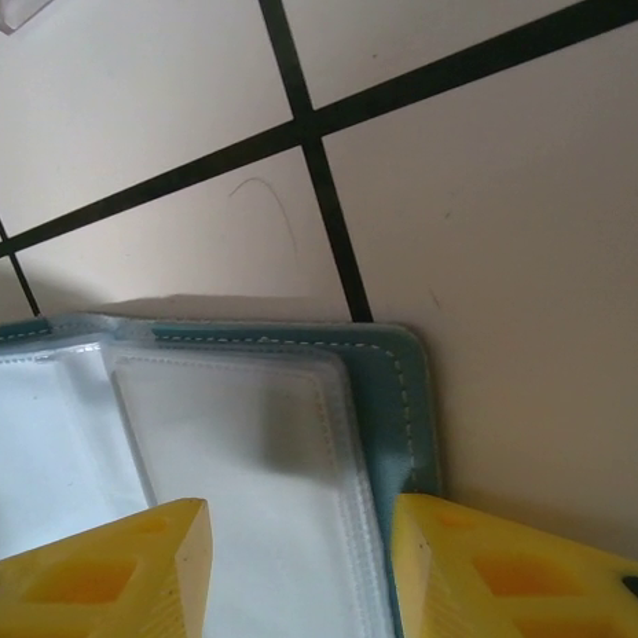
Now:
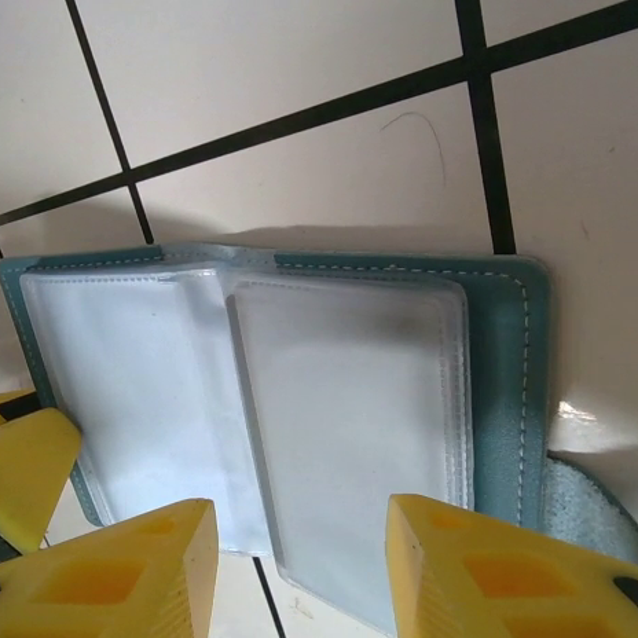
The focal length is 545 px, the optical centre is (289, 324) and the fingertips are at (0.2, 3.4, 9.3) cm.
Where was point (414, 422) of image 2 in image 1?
[311, 503]
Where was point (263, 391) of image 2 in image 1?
[159, 471]
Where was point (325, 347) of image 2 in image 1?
[214, 424]
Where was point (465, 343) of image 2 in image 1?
[351, 416]
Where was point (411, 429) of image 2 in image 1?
[310, 511]
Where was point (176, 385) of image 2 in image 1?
[72, 467]
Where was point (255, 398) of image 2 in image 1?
[151, 479]
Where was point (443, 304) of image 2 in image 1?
[321, 378]
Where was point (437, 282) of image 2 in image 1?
[312, 354]
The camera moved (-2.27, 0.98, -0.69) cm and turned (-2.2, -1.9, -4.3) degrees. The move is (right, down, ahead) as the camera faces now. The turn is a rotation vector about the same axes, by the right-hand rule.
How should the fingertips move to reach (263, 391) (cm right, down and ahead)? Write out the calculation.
Same point in image 1: (159, 471)
Lens distortion: small
Without the rotation = (159, 471) rotated by (2.2, 1.9, 4.3) degrees = (169, 438)
Disparity in x = 169 - 263 = -94 px
Pixels from centre = 169 - 289 = -120 px
Depth = (focal length * move right - pixels from centre * move ahead) / disparity = (545 * (-2.27) - (-120) * (-0.69)) / (-94) = (-1237.15 - 82.8) / (-94) = -1319.95 / (-94) = 14.0 cm
Right of the camera = (x - centre x) * depth / focal length = (263 - 289) * 14.0 / 545 = -0.7 cm
Down from the camera = (y - centre y) * depth / focal length = (391 - 324) * 14.0 / 545 = 1.7 cm
Offset = (right, down, depth) - fingertips = (-0.7, 1.7, 14.0) - (0.2, 3.4, 9.3) = (-0.9, -1.7, 4.7) cm
Would closing now pinch that exact spot? no
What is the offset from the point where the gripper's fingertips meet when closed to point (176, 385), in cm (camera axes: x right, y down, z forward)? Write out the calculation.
Same point in image 1: (72, 467)
Lens distortion: small
Without the rotation = (72, 467) rotated by (2.2, 1.9, 4.3) degrees = (85, 428)
Disparity in x = 85 - 176 = -91 px
Pixels from centre = 85 - 289 = -204 px
Depth = (focal length * move right - pixels from centre * move ahead) / disparity = (545 * (-2.27) - (-204) * (-0.69)) / (-91) = (-1237.15 - 140.76) / (-91) = -1377.91 / (-91) = 15.1 cm
Right of the camera = (x - centre x) * depth / focal length = (176 - 289) * 15.1 / 545 = -3.1 cm
Down from the camera = (y - centre y) * depth / focal length = (385 - 324) * 15.1 / 545 = 1.7 cm
Offset = (right, down, depth) - fingertips = (-3.1, 1.7, 15.1) - (0.2, 3.4, 9.3) = (-3.3, -1.7, 5.8) cm
Would closing now pinch that exact spot? no
